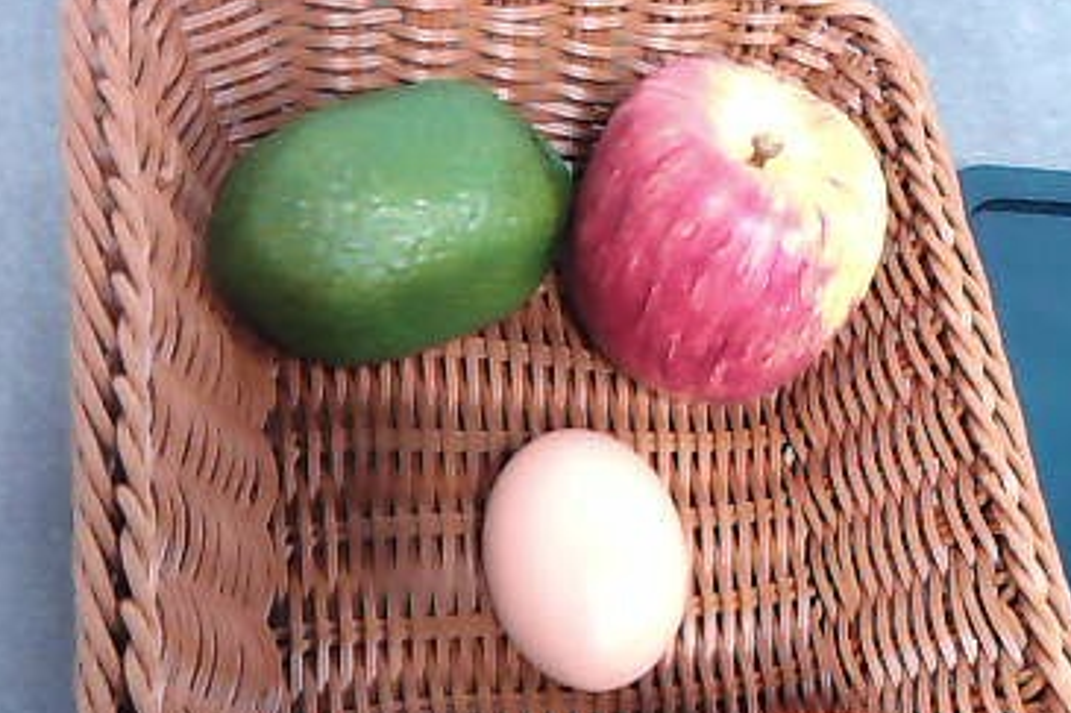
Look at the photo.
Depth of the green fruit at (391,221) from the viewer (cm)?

Maybe 27.4 centimetres.

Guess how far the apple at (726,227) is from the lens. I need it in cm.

Its depth is about 28.3 centimetres.

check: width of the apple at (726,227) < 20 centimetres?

yep

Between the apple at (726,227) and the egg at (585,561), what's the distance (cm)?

roughly 7.7 centimetres

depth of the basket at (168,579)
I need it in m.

It's about 0.235 metres away.

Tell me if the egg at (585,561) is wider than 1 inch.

yep

